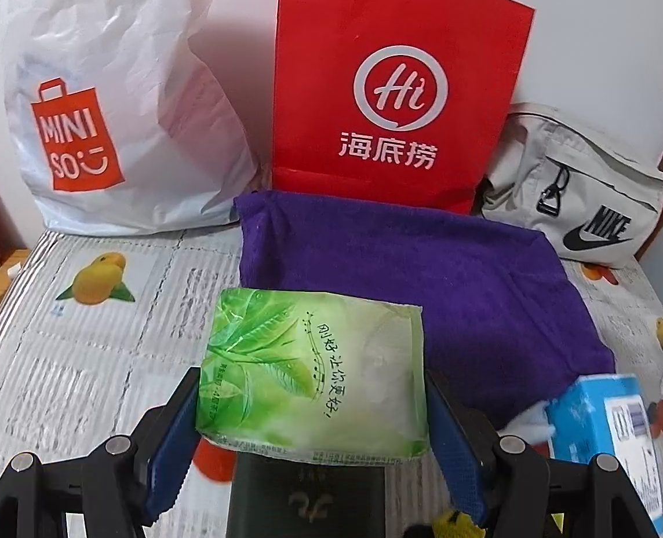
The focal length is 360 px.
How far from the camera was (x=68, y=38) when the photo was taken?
0.158m

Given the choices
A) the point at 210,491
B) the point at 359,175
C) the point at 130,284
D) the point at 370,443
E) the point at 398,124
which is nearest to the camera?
the point at 370,443

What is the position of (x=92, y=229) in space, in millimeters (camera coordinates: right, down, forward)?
(-247, -44, 309)

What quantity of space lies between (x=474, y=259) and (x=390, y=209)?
0.110 meters

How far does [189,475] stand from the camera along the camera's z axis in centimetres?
19.3

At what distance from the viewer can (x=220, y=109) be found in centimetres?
28.6

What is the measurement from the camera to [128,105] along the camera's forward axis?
0.205 m

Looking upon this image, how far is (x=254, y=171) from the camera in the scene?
0.364 metres

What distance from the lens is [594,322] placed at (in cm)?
35.0

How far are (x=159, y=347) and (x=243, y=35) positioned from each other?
345 mm

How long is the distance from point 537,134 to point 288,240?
1.002 feet

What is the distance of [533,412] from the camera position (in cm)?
23.5

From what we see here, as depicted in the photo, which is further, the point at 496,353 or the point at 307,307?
the point at 496,353

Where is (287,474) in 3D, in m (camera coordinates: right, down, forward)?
(-0.021, 0.101, 0.154)

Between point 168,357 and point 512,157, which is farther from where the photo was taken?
point 512,157

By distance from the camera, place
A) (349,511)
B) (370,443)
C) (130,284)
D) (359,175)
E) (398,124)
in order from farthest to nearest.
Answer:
(359,175) > (398,124) > (130,284) > (349,511) > (370,443)

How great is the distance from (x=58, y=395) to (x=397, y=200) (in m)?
0.373

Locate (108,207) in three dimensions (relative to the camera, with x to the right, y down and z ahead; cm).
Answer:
(-20.0, -5.7, 27.3)

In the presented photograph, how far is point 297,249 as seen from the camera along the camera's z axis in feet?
1.124

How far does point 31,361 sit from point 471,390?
0.374m

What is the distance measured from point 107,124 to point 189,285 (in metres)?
0.158

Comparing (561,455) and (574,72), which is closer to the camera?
(561,455)

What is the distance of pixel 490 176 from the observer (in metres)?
0.384
